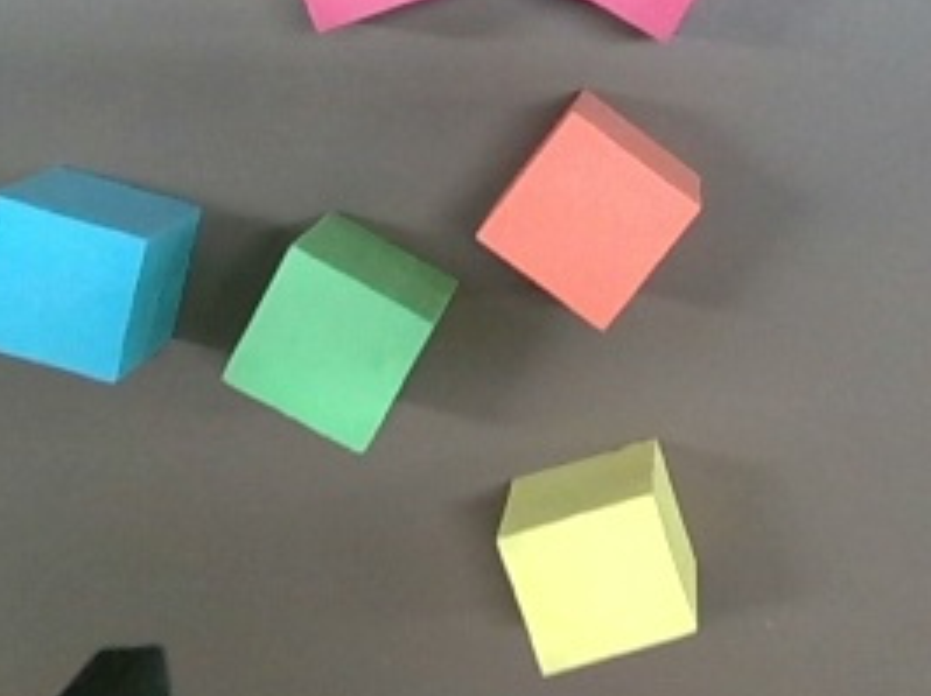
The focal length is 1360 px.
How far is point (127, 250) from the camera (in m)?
0.49
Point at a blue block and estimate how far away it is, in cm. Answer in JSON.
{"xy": [82, 257], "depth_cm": 49.5}
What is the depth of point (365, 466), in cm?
57.2
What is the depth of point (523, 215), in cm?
49.0
